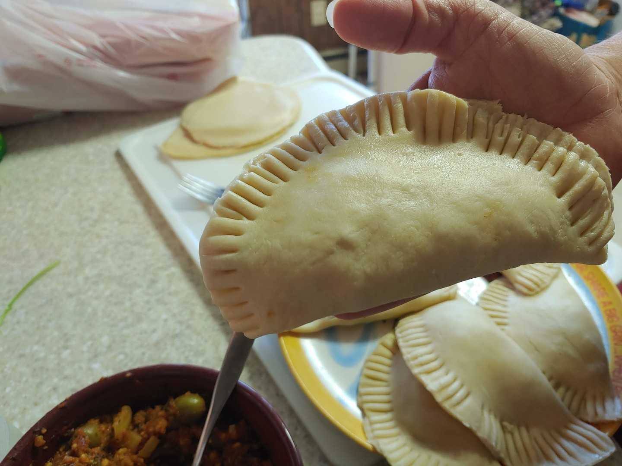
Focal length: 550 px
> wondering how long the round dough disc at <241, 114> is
I make the round dough disc at <241, 114> about 12.7 cm.
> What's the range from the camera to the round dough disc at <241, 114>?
58.1 cm from the camera.
